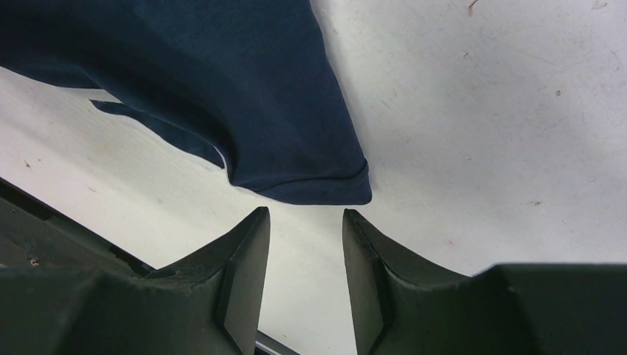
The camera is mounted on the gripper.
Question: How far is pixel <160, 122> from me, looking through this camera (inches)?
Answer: 7.3 in

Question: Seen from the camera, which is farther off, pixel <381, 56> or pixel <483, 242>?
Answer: pixel <483, 242>

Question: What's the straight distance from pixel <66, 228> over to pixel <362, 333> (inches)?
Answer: 12.1 in

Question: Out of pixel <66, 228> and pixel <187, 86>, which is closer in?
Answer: pixel <187, 86>

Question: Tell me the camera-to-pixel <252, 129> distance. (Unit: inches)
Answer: 6.9 in

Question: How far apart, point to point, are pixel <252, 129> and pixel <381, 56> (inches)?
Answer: 3.0 in

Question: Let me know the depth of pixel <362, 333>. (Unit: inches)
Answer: 3.7 in

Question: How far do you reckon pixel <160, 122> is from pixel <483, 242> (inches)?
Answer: 8.2 in

